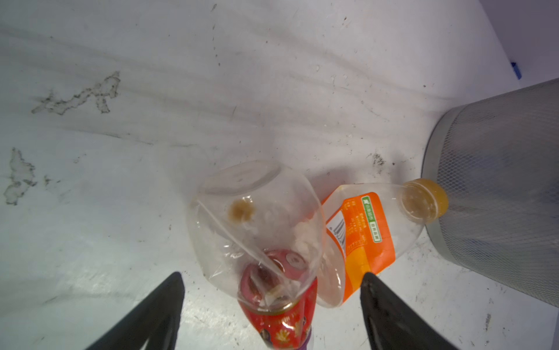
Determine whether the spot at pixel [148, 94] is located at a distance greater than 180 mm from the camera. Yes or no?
No.

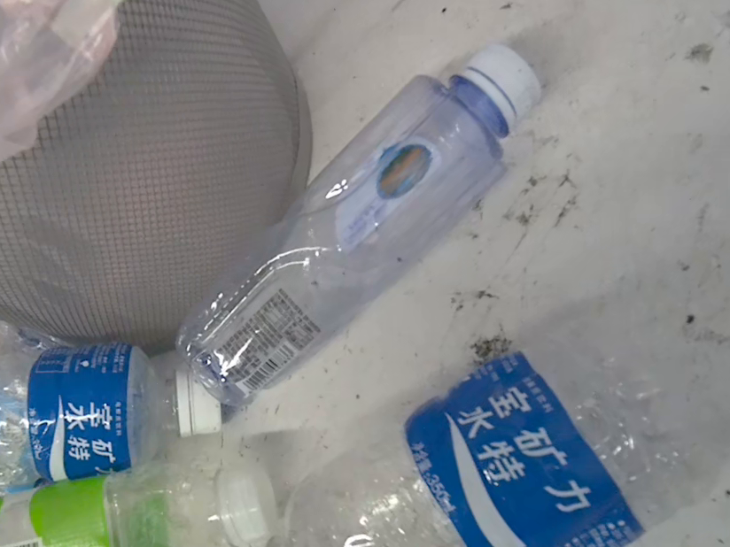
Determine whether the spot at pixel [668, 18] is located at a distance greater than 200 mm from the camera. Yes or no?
Yes.

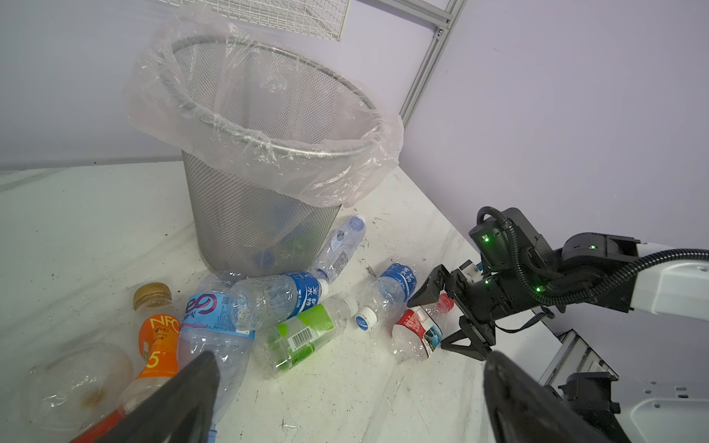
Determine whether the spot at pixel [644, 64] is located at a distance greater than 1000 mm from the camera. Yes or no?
No.

